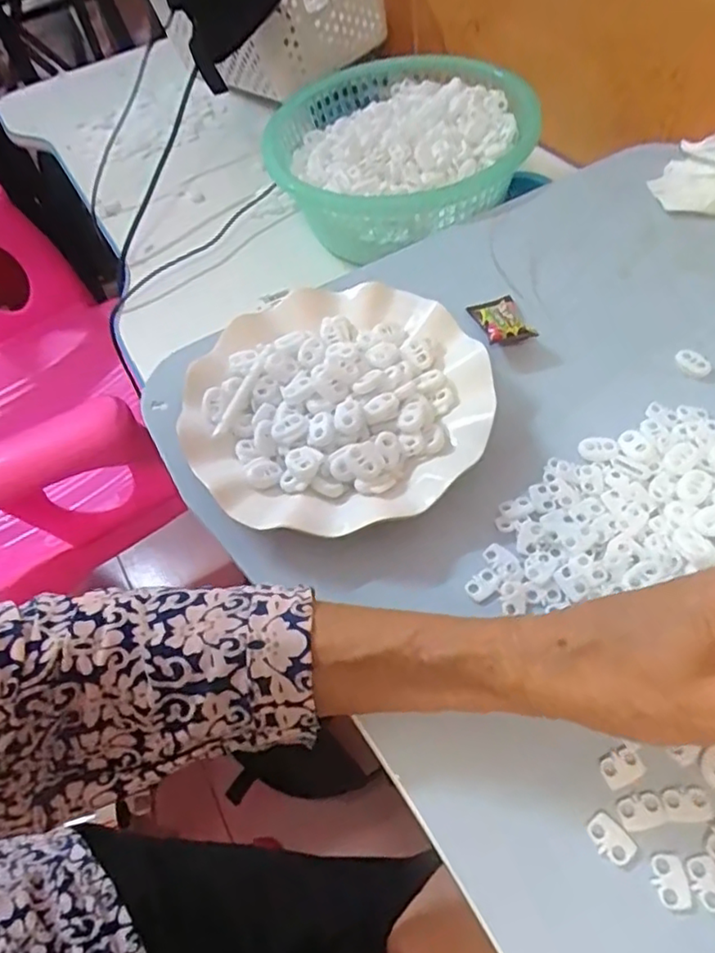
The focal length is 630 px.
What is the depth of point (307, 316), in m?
0.369
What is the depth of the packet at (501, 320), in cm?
42.4
